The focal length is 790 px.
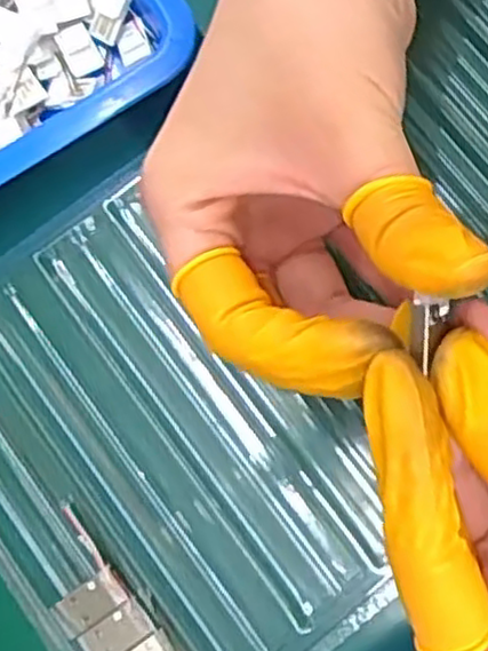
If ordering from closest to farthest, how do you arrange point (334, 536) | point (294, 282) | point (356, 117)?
1. point (356, 117)
2. point (294, 282)
3. point (334, 536)

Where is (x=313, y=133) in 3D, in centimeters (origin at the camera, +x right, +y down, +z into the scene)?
(1.6, -4.4, 17.7)

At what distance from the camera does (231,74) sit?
0.187m

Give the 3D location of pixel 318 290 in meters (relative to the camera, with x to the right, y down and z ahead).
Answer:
(0.021, -0.010, 0.219)

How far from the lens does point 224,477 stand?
265 mm

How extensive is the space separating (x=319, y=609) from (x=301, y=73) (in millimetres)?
163

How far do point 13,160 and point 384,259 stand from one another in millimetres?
144

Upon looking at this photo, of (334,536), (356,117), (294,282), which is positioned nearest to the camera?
(356,117)

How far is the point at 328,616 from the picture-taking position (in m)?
0.251

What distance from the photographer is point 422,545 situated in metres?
0.164

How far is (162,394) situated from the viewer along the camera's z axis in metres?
0.269

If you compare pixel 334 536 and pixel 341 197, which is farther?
pixel 334 536

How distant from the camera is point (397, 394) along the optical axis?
160 mm

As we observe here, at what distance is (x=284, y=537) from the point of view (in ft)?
0.853

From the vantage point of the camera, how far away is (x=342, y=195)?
17.7 centimetres

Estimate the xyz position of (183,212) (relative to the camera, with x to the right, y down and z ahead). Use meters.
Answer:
(-0.014, -0.027, 0.192)

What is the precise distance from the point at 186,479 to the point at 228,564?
29 millimetres

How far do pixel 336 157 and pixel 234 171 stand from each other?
0.027 meters

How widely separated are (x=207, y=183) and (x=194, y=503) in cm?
11.6

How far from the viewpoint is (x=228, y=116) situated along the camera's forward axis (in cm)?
18.8

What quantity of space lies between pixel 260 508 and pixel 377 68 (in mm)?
148

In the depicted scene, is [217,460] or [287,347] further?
[217,460]

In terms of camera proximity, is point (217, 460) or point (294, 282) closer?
point (294, 282)
